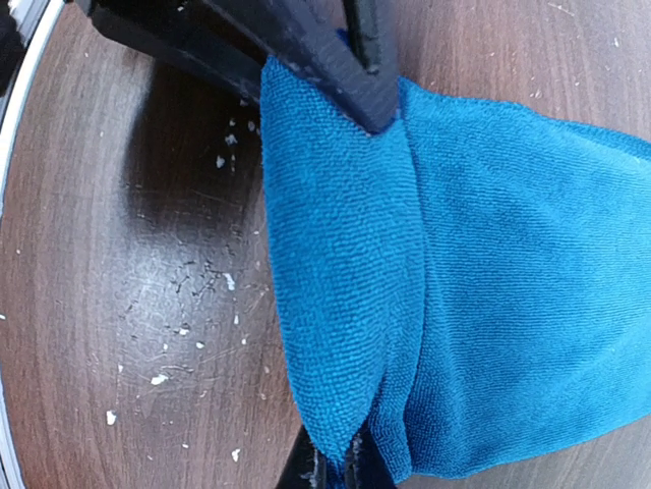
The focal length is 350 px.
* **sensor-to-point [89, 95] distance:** 104 mm
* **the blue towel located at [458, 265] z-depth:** 110 mm
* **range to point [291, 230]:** 75 mm
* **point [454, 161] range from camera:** 108 mm
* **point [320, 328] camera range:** 72 mm
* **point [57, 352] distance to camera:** 104 mm
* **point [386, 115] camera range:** 89 mm
